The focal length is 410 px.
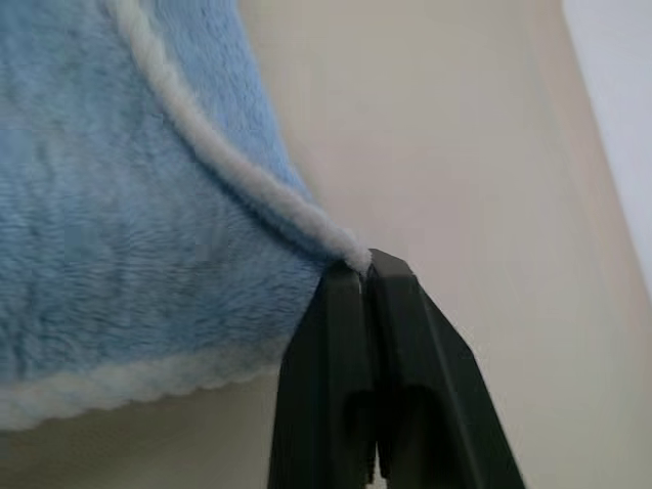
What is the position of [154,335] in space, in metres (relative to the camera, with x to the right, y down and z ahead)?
(-0.034, 0.018, 0.078)

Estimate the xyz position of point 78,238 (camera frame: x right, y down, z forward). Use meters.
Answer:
(-0.045, -0.001, 0.072)

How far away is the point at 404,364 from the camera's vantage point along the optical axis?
0.06 metres

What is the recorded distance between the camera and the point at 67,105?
7.8cm

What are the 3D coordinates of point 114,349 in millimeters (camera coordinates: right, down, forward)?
(-39, 19, 74)

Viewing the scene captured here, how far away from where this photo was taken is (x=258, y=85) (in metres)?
0.11

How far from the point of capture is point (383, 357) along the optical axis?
65 millimetres

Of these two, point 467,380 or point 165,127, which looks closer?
point 467,380

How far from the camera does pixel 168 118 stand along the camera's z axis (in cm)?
8.8

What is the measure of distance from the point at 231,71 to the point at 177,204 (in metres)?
0.04

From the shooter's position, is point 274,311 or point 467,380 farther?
point 274,311

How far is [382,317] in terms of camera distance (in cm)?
6.9

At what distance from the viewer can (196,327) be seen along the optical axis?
83mm

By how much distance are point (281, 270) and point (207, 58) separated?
5.5 cm

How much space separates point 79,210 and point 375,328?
0.06 meters

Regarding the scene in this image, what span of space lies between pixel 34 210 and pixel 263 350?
0.05 meters

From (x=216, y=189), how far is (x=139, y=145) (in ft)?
0.06

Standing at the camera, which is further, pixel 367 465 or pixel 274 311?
pixel 274 311

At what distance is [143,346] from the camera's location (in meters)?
0.08

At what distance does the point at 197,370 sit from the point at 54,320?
0.03 meters

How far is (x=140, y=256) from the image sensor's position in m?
0.08
